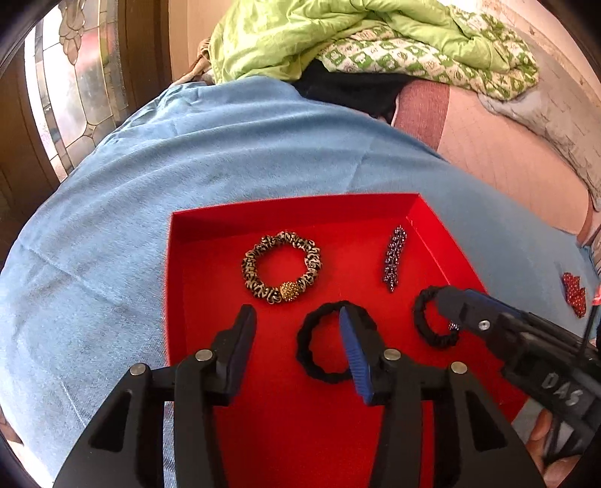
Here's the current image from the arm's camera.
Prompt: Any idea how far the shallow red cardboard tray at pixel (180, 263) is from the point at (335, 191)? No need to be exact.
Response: About 7 inches

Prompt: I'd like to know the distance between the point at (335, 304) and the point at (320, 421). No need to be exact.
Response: About 3 inches

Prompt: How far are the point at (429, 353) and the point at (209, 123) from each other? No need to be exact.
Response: About 16 inches

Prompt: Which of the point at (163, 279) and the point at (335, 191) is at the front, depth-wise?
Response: The point at (163, 279)

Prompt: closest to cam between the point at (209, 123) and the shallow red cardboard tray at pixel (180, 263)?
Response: The shallow red cardboard tray at pixel (180, 263)

